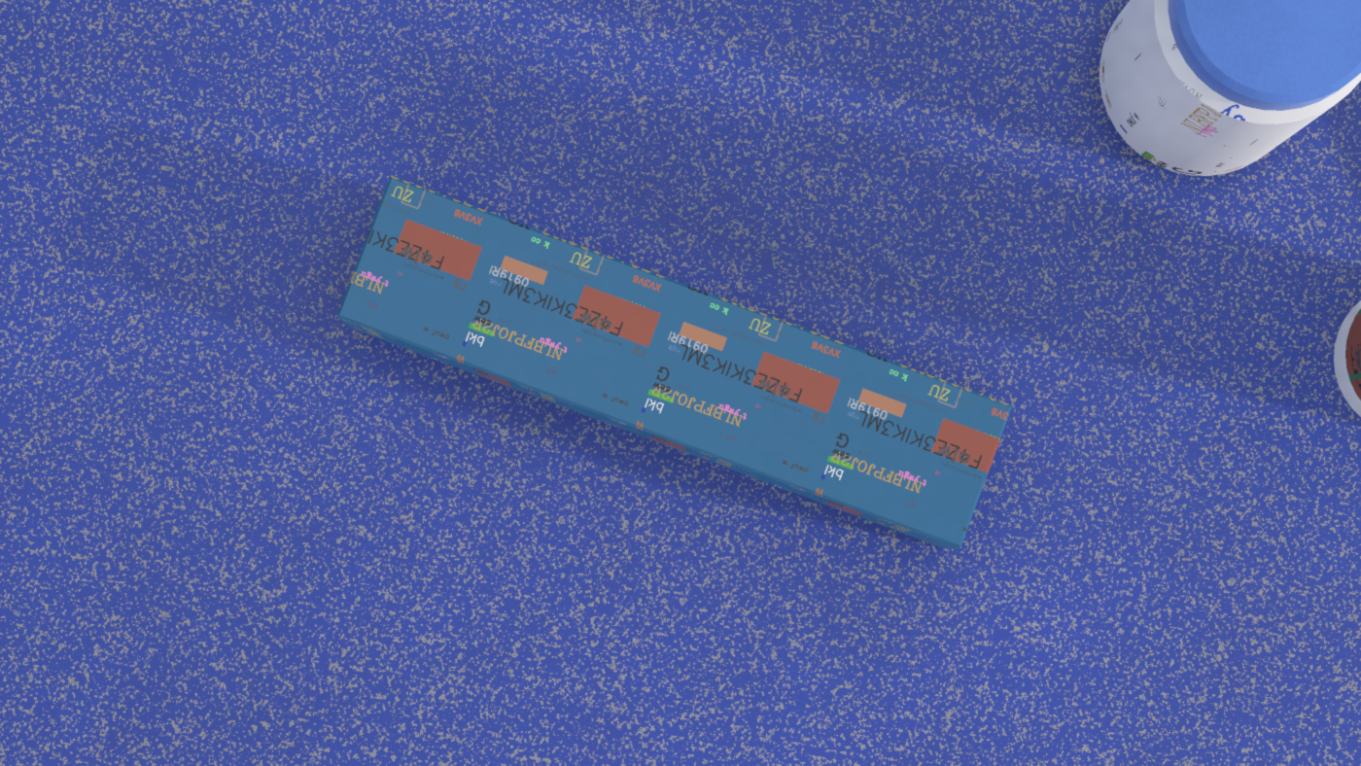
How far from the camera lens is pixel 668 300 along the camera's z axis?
0.810 metres

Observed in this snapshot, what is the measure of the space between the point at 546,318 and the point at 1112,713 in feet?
0.688

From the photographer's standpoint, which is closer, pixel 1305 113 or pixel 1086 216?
pixel 1305 113

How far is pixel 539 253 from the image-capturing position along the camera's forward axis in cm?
81.1

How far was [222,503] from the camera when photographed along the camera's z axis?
0.845 m

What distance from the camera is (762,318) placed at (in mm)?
810

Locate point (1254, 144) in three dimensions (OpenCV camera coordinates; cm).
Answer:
(16.3, -6.8, 78.7)

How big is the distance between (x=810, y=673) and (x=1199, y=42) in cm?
23.0

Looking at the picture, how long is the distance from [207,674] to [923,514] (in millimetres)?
222

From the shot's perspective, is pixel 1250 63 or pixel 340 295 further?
pixel 340 295

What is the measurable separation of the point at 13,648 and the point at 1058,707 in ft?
1.039

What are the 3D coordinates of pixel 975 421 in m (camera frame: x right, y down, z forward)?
(0.086, 0.011, 0.808)

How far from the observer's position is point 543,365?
80.9 cm

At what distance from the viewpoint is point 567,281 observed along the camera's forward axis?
2.660ft

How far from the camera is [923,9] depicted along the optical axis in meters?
0.857

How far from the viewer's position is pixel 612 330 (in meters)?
0.810

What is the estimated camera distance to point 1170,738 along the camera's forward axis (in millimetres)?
841

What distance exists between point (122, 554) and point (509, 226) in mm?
158

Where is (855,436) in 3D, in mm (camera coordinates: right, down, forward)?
(51, 16, 808)

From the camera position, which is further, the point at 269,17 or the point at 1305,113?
the point at 269,17

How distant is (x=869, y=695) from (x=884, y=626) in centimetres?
2.1
